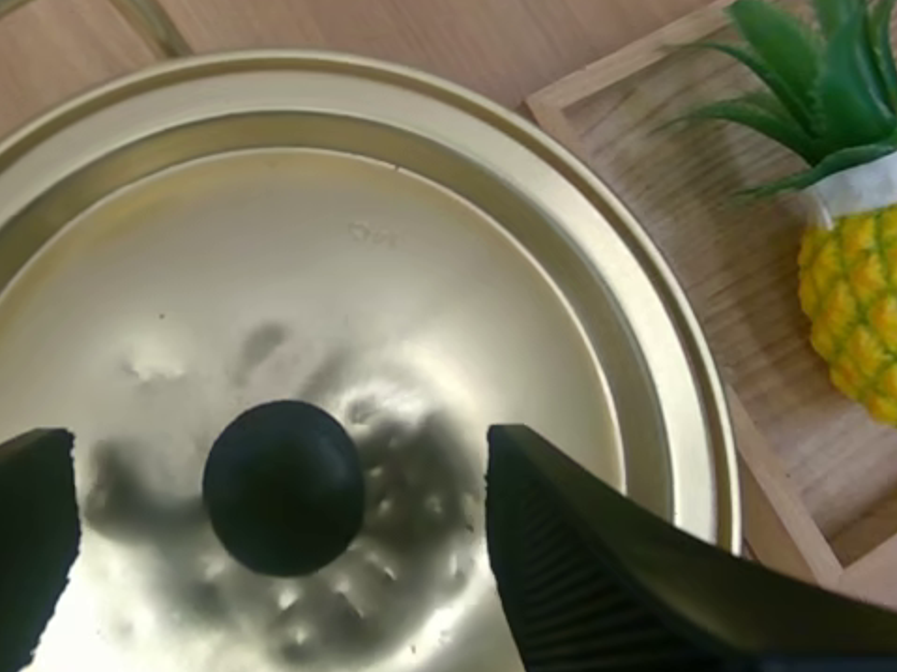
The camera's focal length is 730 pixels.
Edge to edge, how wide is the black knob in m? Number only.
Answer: 0.028
